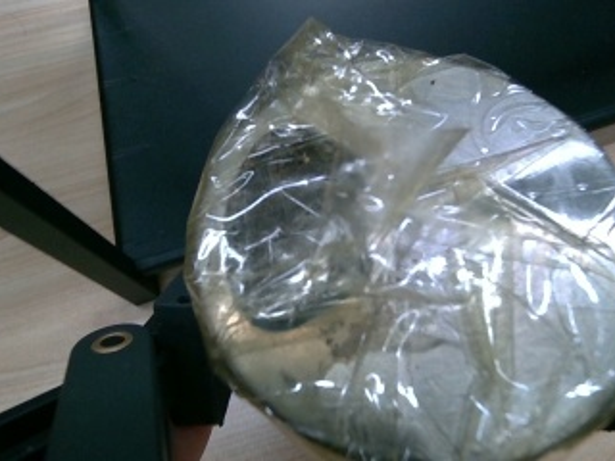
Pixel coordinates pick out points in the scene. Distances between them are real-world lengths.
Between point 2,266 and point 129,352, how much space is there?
156 millimetres

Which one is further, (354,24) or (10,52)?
(10,52)

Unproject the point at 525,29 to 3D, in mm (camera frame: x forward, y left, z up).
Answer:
(209, -115, 106)

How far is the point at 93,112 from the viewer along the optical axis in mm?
226

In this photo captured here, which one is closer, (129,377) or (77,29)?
(129,377)

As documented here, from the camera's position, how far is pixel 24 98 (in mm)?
234

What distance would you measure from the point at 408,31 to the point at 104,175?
169 mm

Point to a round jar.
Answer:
(418, 260)

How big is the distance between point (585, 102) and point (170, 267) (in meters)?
0.198

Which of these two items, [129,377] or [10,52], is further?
[10,52]

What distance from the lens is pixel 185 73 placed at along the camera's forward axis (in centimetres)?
21.3

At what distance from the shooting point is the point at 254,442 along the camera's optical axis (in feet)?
0.478

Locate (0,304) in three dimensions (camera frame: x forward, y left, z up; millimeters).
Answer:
(180, 125, -30)

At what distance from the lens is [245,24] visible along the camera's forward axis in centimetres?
22.7

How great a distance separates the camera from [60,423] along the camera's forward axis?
0.188 feet

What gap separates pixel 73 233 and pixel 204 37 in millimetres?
143

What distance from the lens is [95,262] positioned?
0.450 feet

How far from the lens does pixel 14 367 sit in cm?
16.7
